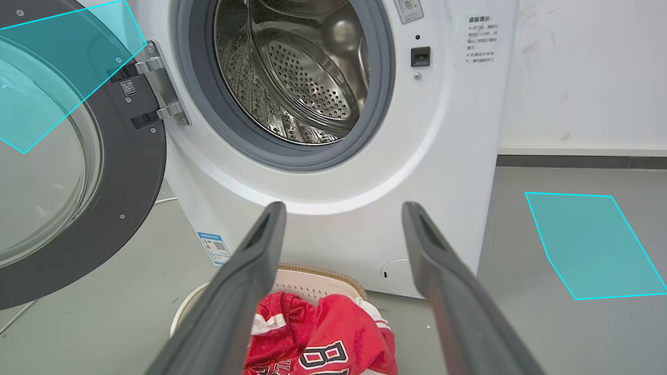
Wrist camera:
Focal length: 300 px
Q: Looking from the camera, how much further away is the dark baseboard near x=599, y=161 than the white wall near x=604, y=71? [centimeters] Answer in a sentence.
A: Relative to the white wall near x=604, y=71, the dark baseboard near x=599, y=161 is further back by 12.2 centimetres.
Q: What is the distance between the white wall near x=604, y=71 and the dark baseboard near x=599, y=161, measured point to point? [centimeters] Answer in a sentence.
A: Measured point to point, the white wall near x=604, y=71 and the dark baseboard near x=599, y=161 are 28.0 centimetres apart.
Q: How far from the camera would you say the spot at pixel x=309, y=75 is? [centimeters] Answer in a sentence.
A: The distance between the lens and the spot at pixel x=309, y=75 is 79.6 centimetres.
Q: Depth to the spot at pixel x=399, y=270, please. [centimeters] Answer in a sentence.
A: In camera coordinates, the spot at pixel x=399, y=270 has a depth of 55.3 centimetres.
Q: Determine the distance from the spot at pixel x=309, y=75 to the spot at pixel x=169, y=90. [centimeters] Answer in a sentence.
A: The spot at pixel x=169, y=90 lies at a distance from the spot at pixel x=309, y=75 of about 38.8 centimetres.
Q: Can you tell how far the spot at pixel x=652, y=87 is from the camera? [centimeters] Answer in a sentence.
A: Along the camera's viewing axis, the spot at pixel x=652, y=87 is 73.8 centimetres out.
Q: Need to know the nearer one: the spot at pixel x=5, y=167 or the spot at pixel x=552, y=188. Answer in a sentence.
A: Of the spot at pixel x=5, y=167 and the spot at pixel x=552, y=188, the one in front from the camera's view is the spot at pixel x=5, y=167.
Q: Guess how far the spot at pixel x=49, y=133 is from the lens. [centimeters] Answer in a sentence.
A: The camera sees the spot at pixel x=49, y=133 at a depth of 38.8 centimetres.
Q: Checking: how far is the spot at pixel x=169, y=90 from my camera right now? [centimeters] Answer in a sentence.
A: Looking through the camera, the spot at pixel x=169, y=90 is about 50.1 centimetres away.
